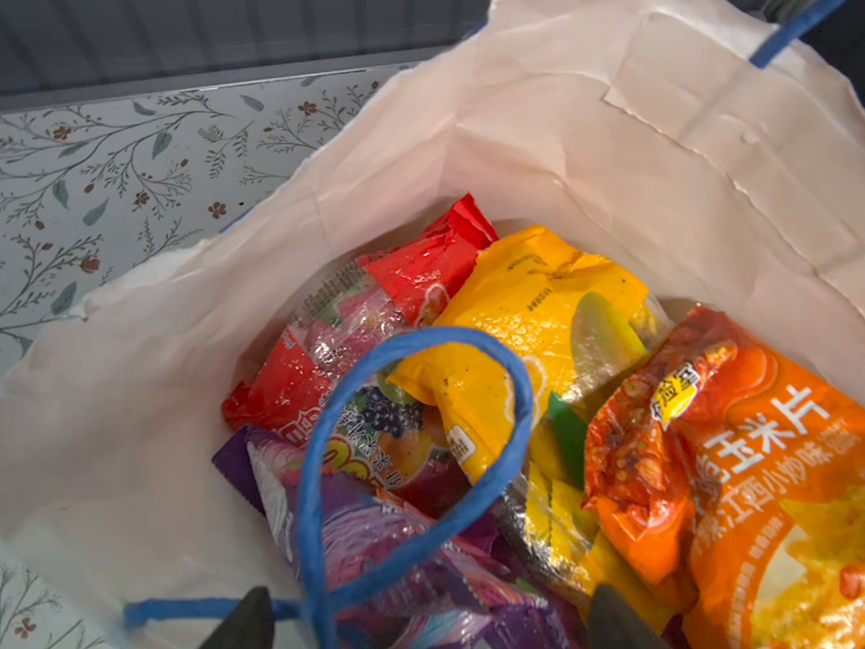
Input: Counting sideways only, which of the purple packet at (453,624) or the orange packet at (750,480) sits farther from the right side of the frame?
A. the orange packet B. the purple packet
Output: B. the purple packet
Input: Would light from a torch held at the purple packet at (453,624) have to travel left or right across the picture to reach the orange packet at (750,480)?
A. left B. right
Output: B. right
